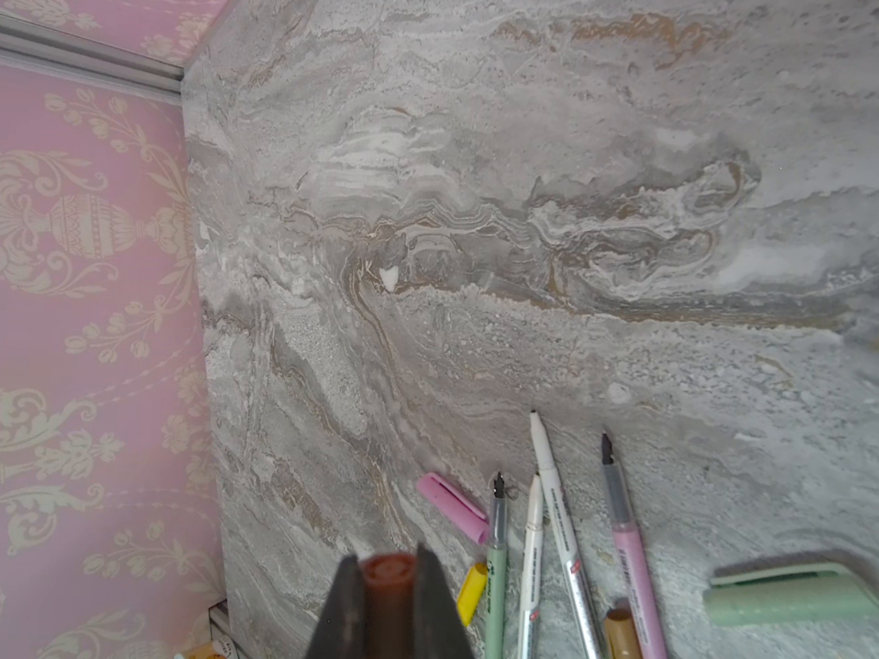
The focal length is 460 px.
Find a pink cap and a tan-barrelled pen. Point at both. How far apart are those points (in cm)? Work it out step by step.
Pink cap: pixel (460, 511), depth ≈ 30.3 cm
Tan-barrelled pen: pixel (621, 631), depth ≈ 22.9 cm
Difference across the image ≈ 7.3 cm
Depth difference = 30.3 − 22.9 = 7.4 cm
Total distance = √(difference across the image² + depth difference²) = √(7.3² + 7.4²) = 10.4 cm
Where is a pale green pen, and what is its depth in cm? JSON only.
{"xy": [497, 552], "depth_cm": 28.3}
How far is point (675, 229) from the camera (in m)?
0.212
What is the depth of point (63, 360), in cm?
58.3
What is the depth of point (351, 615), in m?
0.076
